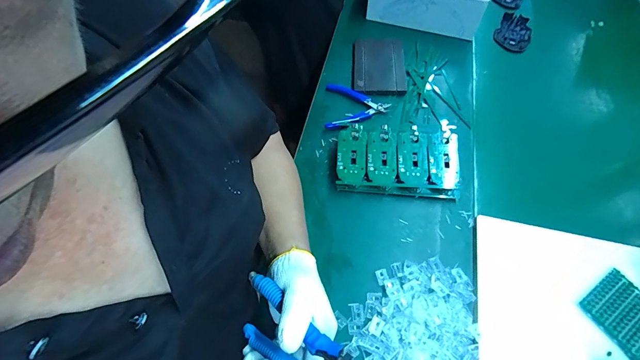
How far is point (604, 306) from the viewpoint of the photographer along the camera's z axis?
0.41 meters

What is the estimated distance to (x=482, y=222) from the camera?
18.53 inches

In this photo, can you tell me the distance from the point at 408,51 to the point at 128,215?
57.2 centimetres

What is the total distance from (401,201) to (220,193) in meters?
0.30

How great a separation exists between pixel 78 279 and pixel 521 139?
32.33 inches

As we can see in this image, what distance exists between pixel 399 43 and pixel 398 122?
184 millimetres

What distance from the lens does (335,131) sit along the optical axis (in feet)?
1.78

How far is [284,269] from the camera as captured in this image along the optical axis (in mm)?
355

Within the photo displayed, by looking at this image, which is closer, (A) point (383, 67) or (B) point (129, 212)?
(B) point (129, 212)

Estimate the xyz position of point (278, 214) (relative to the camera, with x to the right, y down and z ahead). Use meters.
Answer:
(-0.054, 0.044, 0.414)

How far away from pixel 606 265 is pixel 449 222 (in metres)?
0.20

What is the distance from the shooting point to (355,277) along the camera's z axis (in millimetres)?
444

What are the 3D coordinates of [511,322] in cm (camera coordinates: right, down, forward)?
(25.3, 18.8, 42.3)

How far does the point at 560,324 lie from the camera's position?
16.17 inches

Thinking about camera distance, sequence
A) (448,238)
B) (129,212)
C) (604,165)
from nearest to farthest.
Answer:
(129,212) → (448,238) → (604,165)

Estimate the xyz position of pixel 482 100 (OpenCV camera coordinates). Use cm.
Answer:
(36.9, -18.1, 72.6)

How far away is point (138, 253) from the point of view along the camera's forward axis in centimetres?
21.5

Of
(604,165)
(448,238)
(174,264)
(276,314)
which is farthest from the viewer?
(604,165)

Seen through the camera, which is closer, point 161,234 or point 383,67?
point 161,234

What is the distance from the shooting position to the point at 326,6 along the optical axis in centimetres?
62.9

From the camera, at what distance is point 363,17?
68.4 cm

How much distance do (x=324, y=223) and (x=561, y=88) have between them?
0.59 metres
